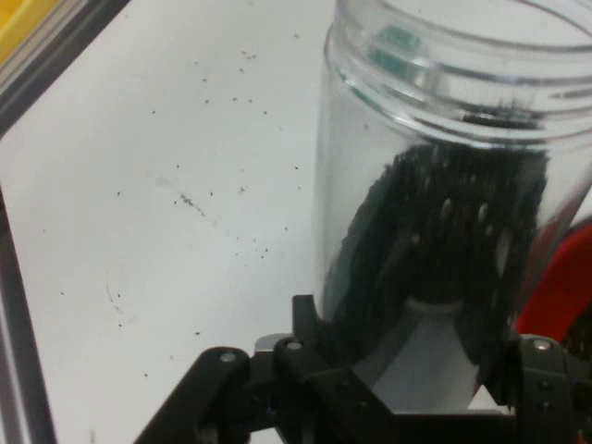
Prompt: In this picture, how far from the camera is the spot at (321,32)? Measure in centimetres. Roughly is fine.
Response: 48 cm

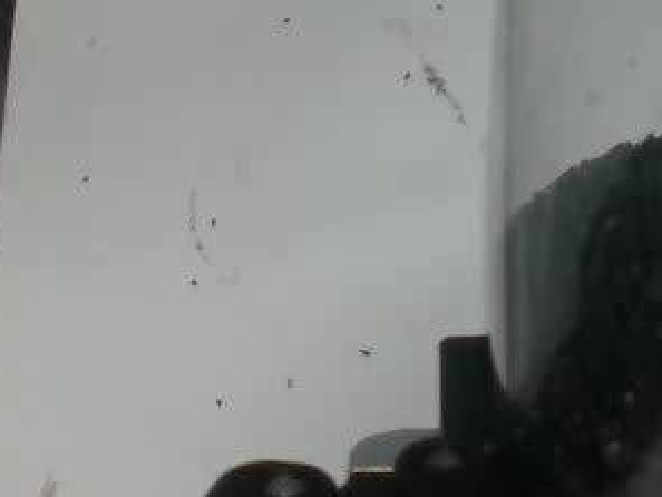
Prompt: In this picture, how far from the camera is the spot at (101,96)? Measure in centimetres. Roughly is fine.
Response: 63 cm

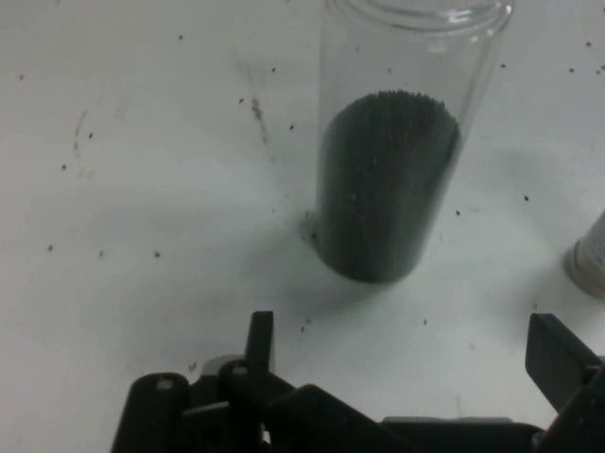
Prompt: In this picture, how far from the camera is the jar at (393,150)? Measure in centimetres. Roughly is fine.
Response: 22 cm

